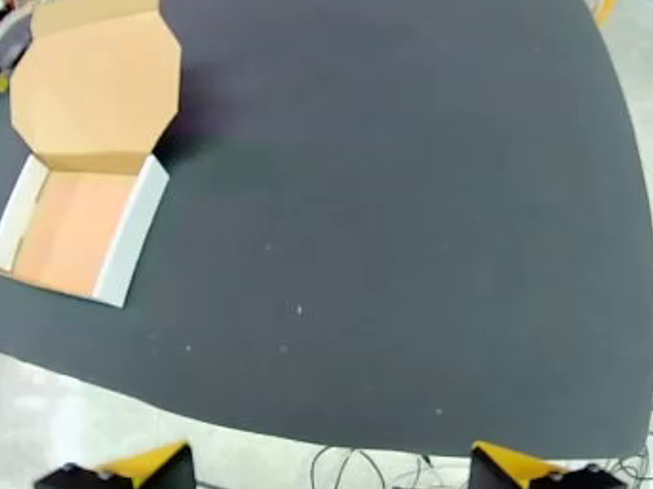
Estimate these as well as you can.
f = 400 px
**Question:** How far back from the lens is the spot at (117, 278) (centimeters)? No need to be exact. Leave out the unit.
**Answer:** 33

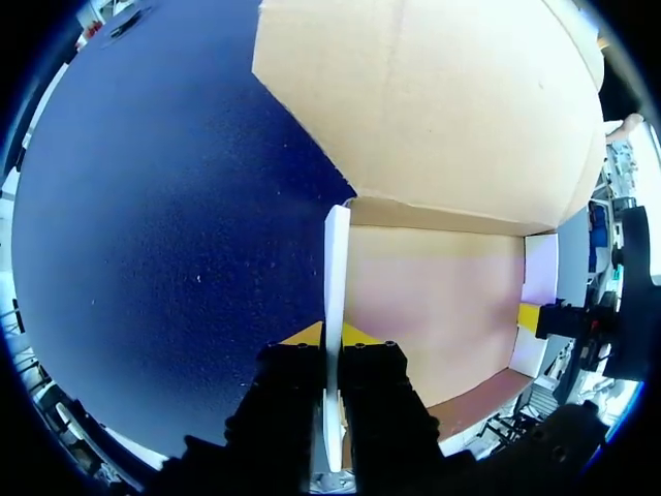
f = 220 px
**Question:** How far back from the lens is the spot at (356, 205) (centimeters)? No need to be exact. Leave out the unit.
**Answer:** 11

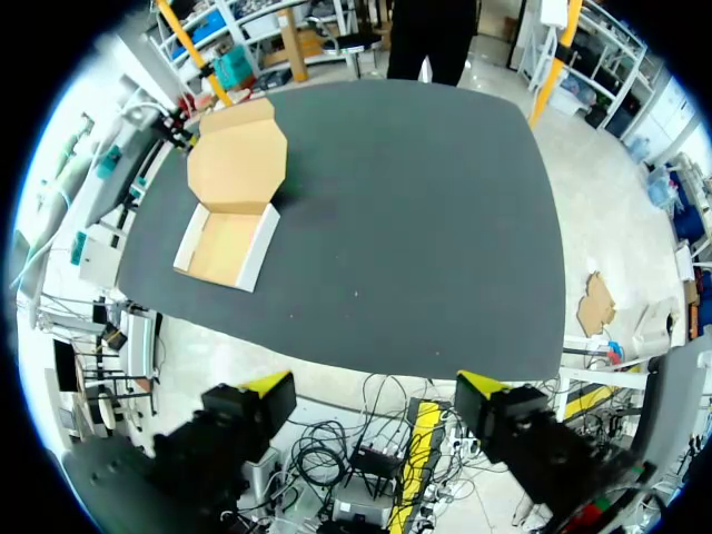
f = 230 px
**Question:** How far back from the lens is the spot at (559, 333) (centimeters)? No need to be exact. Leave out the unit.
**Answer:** 29

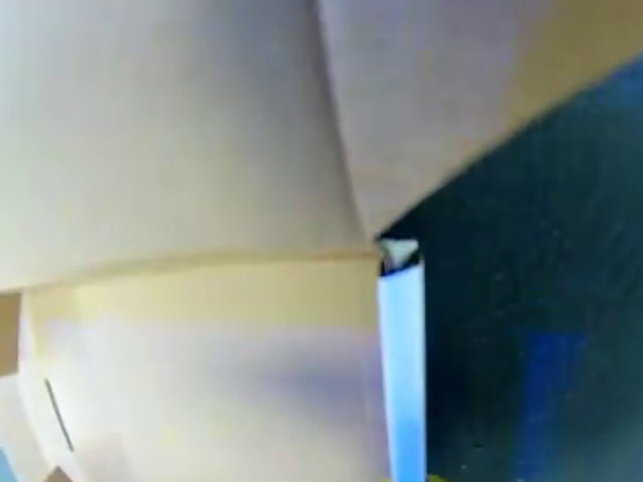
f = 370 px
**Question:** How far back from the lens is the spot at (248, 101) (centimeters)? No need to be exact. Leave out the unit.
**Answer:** 10

